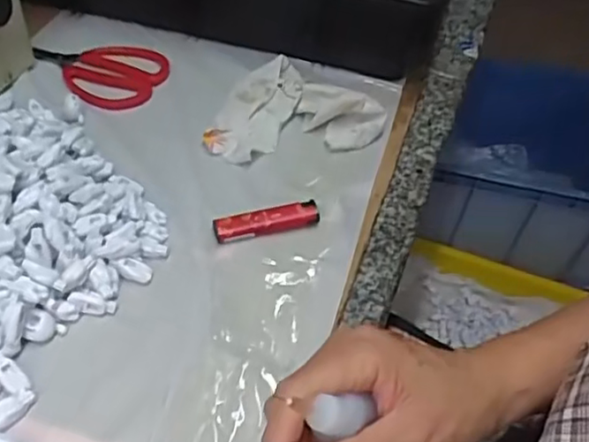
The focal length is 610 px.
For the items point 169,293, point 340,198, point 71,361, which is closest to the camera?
point 71,361

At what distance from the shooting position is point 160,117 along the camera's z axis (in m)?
0.518

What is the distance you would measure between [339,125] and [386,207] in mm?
85

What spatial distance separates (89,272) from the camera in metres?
0.384

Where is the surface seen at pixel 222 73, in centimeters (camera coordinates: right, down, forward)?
(-6.7, -13.7, 56.9)

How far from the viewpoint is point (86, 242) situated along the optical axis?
0.401 m

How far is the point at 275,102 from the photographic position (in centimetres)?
52.8

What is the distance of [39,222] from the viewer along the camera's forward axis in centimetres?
39.4

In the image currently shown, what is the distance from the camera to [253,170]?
47.8 cm

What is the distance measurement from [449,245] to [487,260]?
8.9 cm

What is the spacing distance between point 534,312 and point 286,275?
1.088 metres

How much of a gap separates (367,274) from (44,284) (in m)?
0.214

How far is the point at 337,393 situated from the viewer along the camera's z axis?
0.911 feet

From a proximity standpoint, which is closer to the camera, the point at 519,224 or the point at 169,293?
the point at 169,293

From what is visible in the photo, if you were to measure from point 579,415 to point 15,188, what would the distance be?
1.142 feet

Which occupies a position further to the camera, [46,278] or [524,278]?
[524,278]

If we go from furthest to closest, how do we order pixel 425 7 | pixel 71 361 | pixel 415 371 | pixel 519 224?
pixel 519 224 > pixel 425 7 > pixel 71 361 > pixel 415 371

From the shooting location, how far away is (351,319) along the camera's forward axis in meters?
0.407

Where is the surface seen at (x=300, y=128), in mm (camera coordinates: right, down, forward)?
(5, -78, 522)

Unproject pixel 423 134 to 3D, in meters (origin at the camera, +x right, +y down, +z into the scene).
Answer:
(0.114, -0.076, 0.549)

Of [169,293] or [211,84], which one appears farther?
[211,84]

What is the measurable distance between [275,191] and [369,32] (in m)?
0.202

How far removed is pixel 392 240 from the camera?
1.509 ft
